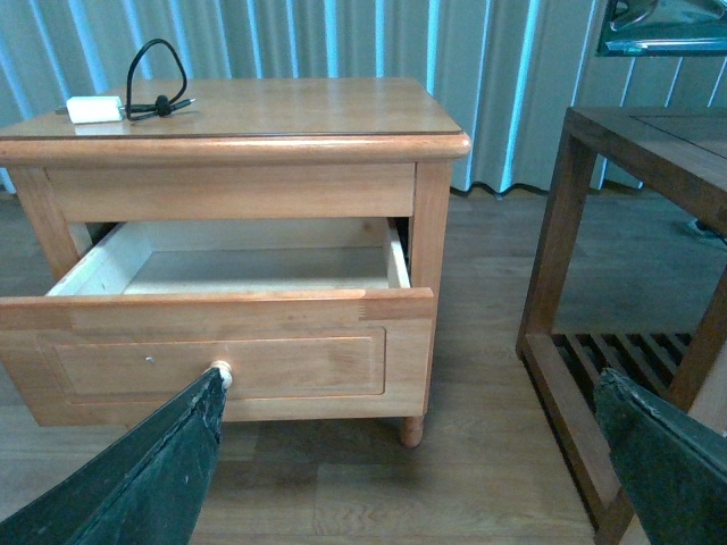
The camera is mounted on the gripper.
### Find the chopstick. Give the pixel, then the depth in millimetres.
Not visible.

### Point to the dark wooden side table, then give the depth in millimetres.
(652,152), 471 mm

